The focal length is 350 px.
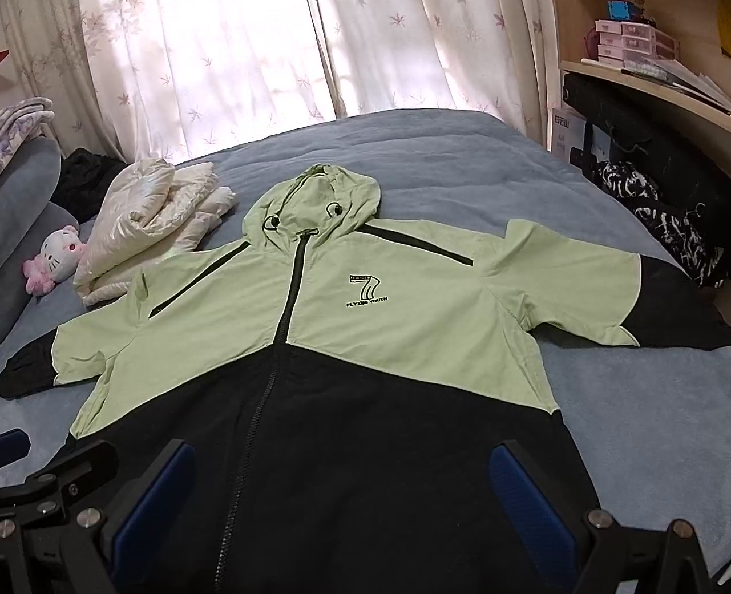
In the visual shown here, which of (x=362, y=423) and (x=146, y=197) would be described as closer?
(x=362, y=423)

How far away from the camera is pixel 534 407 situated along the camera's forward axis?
25.8 centimetres

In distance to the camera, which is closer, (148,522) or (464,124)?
(148,522)

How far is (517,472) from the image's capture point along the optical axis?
8.5 centimetres

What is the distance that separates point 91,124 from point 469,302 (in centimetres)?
177.5

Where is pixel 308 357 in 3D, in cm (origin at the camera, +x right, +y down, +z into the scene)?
(-5.8, 6.1, 34.8)

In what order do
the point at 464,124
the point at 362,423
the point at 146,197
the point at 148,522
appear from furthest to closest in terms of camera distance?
the point at 464,124
the point at 146,197
the point at 362,423
the point at 148,522

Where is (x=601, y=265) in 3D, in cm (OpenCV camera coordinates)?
(32.2, -5.3, 39.9)

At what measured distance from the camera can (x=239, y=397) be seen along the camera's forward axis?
312 millimetres

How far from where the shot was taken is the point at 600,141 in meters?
0.880

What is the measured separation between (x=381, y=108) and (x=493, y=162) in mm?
733

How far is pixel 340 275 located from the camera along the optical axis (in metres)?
0.453

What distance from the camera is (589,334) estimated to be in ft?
0.991

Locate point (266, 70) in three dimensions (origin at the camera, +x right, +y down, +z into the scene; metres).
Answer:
(-0.367, -0.911, 1.132)

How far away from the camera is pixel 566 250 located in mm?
433

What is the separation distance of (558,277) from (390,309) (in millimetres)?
219

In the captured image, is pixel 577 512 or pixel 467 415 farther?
pixel 467 415

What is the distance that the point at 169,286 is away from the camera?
51.3 cm

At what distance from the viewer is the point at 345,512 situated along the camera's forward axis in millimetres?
212

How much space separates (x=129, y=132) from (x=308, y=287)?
1428 millimetres

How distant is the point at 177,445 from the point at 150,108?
162.4 cm

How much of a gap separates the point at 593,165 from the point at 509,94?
1.305 ft

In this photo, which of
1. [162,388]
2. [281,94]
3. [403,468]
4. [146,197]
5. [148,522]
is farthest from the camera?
[281,94]
